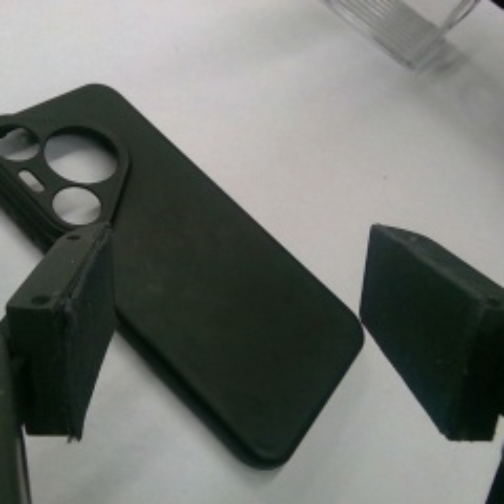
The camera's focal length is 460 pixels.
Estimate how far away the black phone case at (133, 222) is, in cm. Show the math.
Real size ≈ 16.2 cm
Endpoints: (22, 111), (321, 410)
Size in the image = √((321 − 22)² + (410 − 111)²) = 423 px
Depth = focal length × real size ÷ size in the image = 460 × 16.2 ÷ 423 = 17.6 cm
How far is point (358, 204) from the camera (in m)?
0.238
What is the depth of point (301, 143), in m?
0.248
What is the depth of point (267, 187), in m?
0.223
